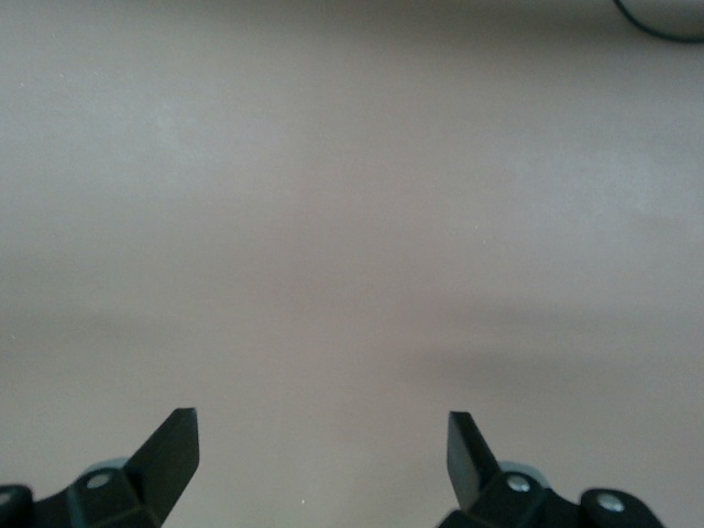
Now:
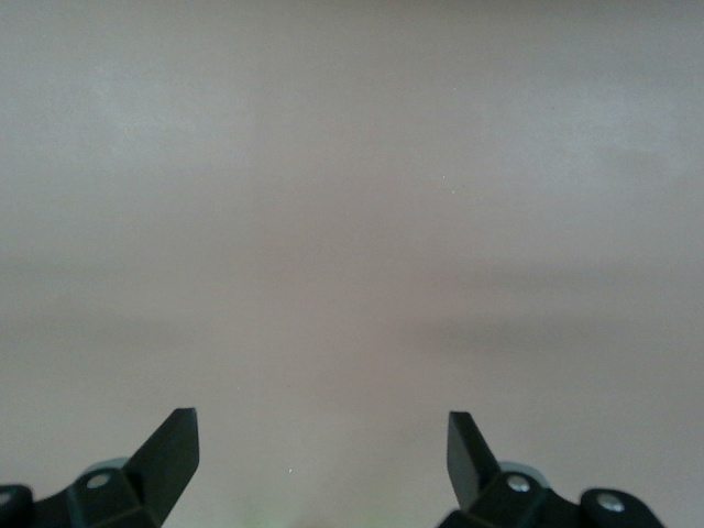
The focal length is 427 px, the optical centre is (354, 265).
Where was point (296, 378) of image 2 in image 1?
[319, 409]
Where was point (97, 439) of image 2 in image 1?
[117, 455]
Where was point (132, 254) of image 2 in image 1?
[174, 277]
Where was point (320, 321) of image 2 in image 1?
[347, 355]
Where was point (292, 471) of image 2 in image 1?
[305, 502]
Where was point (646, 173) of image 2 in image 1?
[667, 237]
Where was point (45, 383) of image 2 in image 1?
[74, 395]
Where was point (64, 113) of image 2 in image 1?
[126, 141]
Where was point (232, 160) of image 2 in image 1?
[279, 195]
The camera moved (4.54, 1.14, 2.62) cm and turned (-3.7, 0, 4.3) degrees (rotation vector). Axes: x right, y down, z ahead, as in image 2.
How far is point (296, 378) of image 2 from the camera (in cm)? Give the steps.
Same point in image 1: (319, 409)
Lens distortion: small
With the camera's turn undone = (319, 409) rotated by (3.7, 0, -4.3) degrees = (329, 381)
Disparity in x = 329 - 296 = 33 px
Pixels from centre = 329 - 354 = -25 px
Depth = (focal length * move right - pixels from centre * move ahead) / disparity = (427 * 4.54 - (-25) * 2.62) / 33 = (1938.58 - (-65.5)) / 33 = 2004.08 / 33 = 60.7 cm
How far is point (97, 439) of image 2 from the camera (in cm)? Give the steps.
Same point in image 1: (117, 455)
Lens distortion: small
With the camera's turn undone = (117, 455) rotated by (3.7, 0, -4.3) degrees = (137, 439)
Disparity in x = 137 - 97 = 40 px
Pixels from centre = 137 - 354 = -217 px
Depth = (focal length * move right - pixels from centre * move ahead) / disparity = (427 * 4.54 - (-217) * 2.62) / 40 = (1938.58 - (-568.54)) / 40 = 2507.12 / 40 = 62.7 cm
